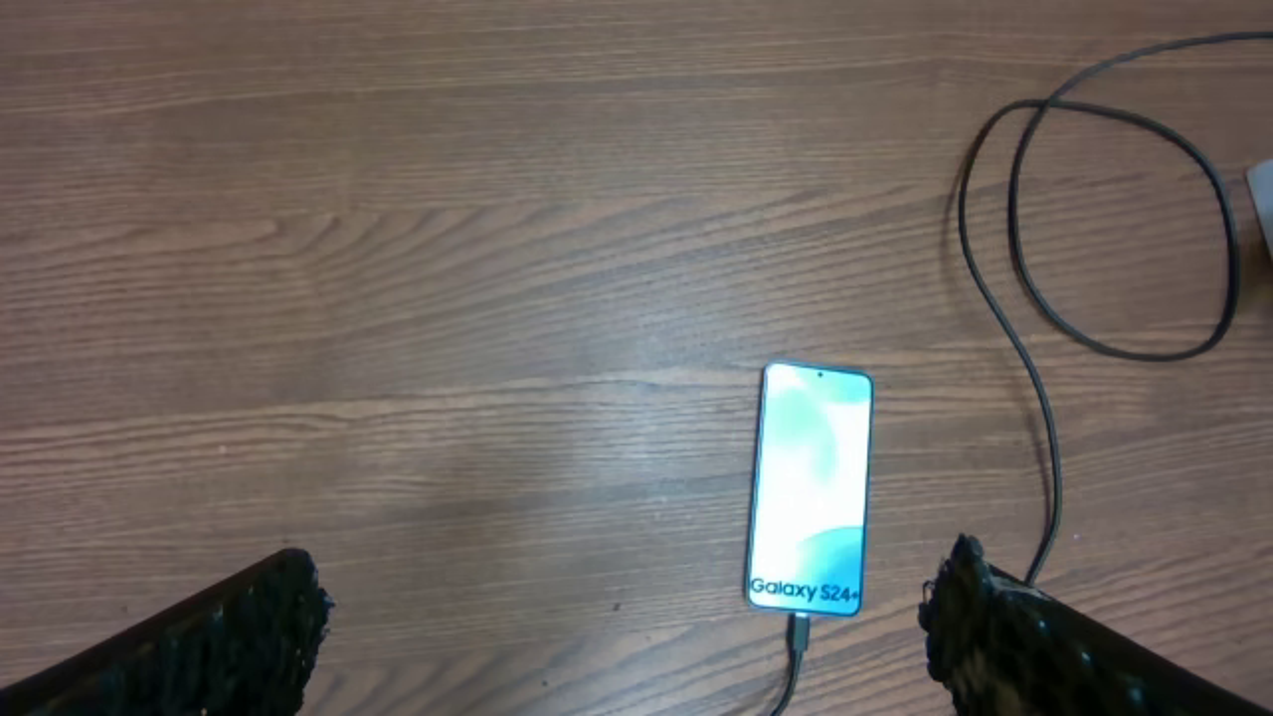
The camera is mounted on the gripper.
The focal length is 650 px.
Q1. Width of the phone please. Use centimetres.
A1. Approximately 7.4 centimetres.

Q2. how long the phone is? Use centimetres.
A2. Approximately 15.7 centimetres.

Q3. depth of the phone
Use centimetres.
A3. Approximately 41.3 centimetres.

